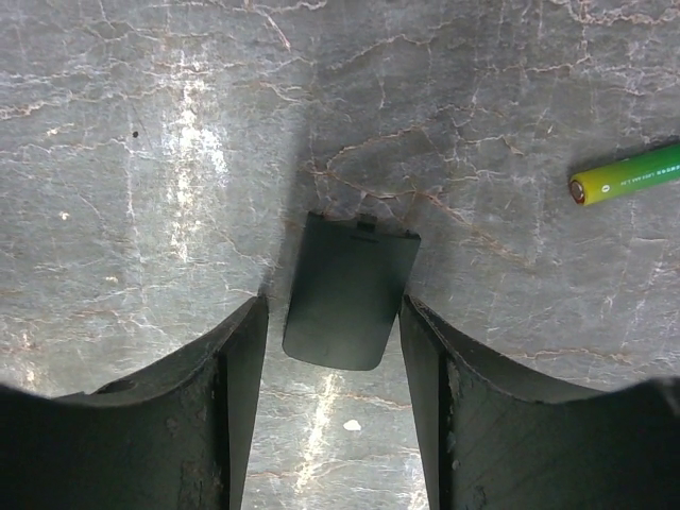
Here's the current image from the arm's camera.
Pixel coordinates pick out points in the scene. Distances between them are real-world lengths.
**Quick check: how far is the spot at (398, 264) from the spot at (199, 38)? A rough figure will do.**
Roughly 9 cm.

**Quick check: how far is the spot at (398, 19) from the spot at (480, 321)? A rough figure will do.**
Roughly 11 cm.

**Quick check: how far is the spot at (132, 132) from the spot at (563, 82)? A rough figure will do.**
Roughly 13 cm.

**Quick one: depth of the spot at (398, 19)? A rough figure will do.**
Roughly 12 cm.

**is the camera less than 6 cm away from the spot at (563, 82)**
No.

